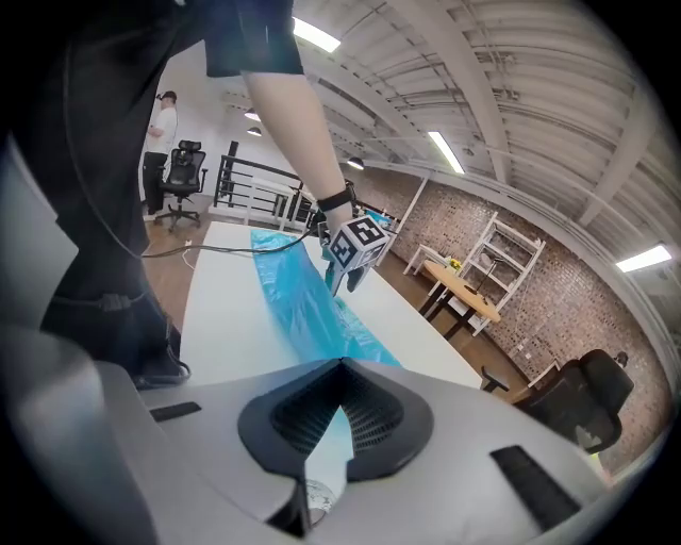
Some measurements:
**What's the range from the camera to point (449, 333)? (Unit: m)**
I'd say 1.505 meters.

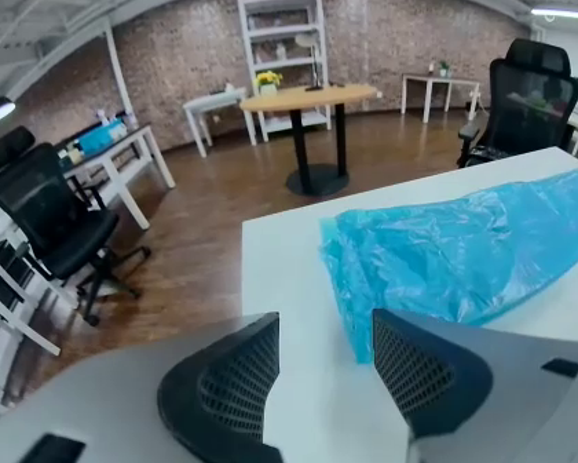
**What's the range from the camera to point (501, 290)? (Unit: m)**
I'd say 0.130 meters.

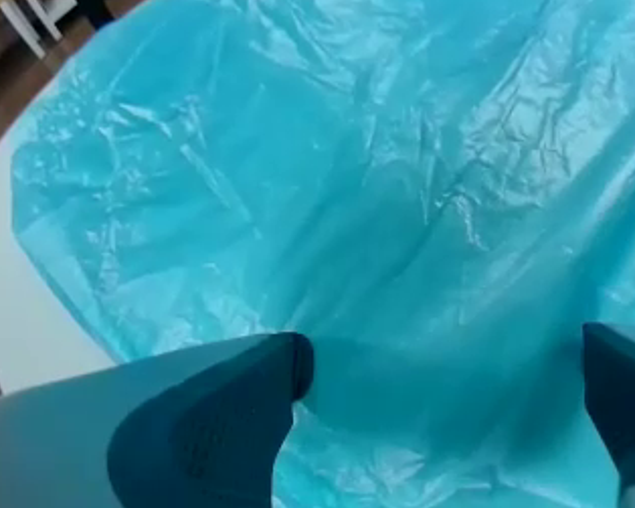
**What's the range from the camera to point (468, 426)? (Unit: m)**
I'd say 0.095 meters.

